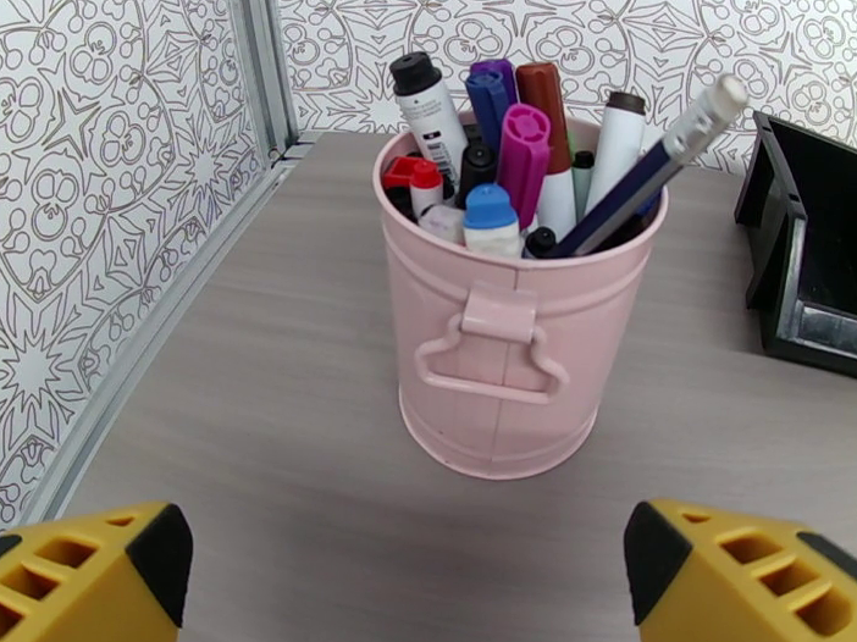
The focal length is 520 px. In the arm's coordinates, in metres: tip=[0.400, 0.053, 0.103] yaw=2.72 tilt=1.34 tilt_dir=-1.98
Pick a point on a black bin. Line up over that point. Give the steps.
Black bin: at (800, 206)
Going straight down, the gripper lands at: (411, 636)
Gap right in the picture ≈ 0.210 m
Gap up in the picture ≈ 0.139 m
Picture right, in the arm's axes = (cos(yaw), sin(yaw)) = (cos(2.72), sin(2.72)) = (-0.912, 0.409)
Picture up, in the arm's axes = (-sin(yaw), cos(yaw)) = (-0.409, -0.912)
Move = gap right × picture right + gap up × picture up = 0.210 × (-0.912, 0.409) + 0.139 × (-0.409, -0.912) = (-0.248, -0.041) m
Goal = tip + move = (0.400, 0.053) + (-0.248, -0.041) = (0.152, 0.012) m
Length of the move = √((-0.248)² + (-0.041)²) = 0.251 m
Lined up before moving (within 0.02 m)? 0.251 ≥ 0.02, so no
